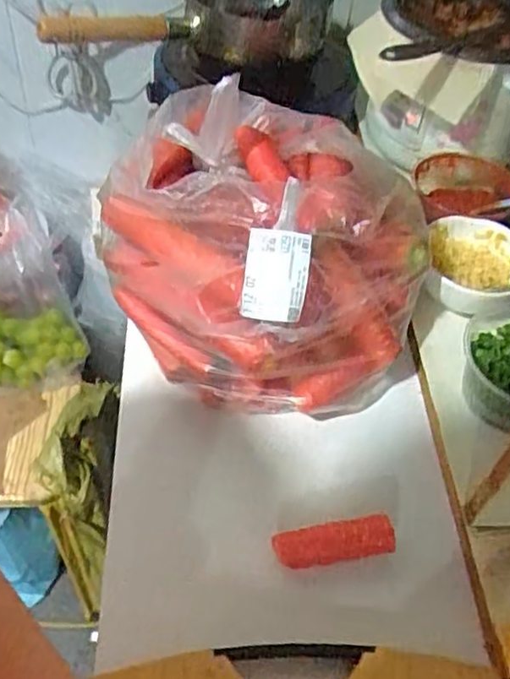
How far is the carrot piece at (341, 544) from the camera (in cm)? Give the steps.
Opposite edges: (274, 554), (394, 531)
Actual span ≈ 9.3 cm
Span in pixels = √((394 − 274)² + (554 − 531)²) = 122 px
Focal length ≈ 670 px
Distance = focal length × actual span / span in pixels = 670 × 9.3 / 122 = 51.1 cm
